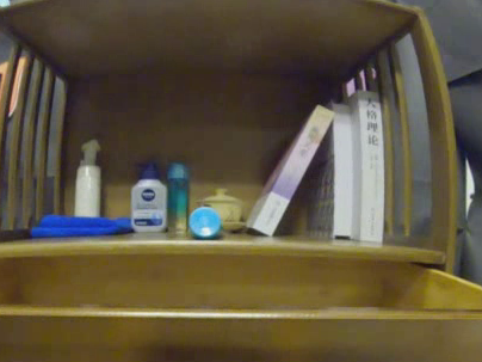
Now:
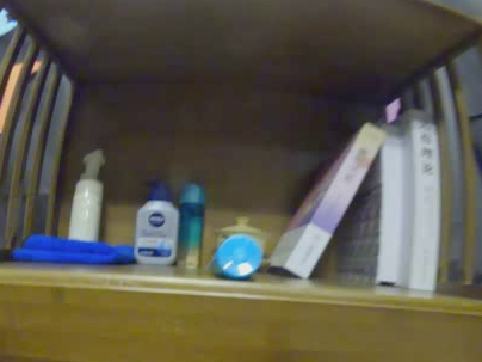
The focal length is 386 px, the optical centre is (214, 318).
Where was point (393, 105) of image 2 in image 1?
[350, 84]
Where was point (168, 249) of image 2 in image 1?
[160, 218]
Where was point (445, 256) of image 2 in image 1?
[403, 215]
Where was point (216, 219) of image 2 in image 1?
[199, 191]
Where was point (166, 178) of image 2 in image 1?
[153, 159]
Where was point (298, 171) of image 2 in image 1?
[267, 146]
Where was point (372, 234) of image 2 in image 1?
[329, 197]
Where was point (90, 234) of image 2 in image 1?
[93, 211]
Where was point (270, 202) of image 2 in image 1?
[244, 174]
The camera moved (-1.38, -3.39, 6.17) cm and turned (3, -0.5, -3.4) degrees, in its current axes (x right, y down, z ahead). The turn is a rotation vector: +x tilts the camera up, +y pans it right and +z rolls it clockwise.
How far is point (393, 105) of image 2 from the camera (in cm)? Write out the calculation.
In image 1: (350, 84)
Lens distortion: too large to triangulate
Estimated depth ≈ 49.3 cm
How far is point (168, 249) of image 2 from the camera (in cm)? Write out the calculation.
In image 1: (160, 218)
Lens distortion: too large to triangulate
Estimated depth ≈ 59.9 cm
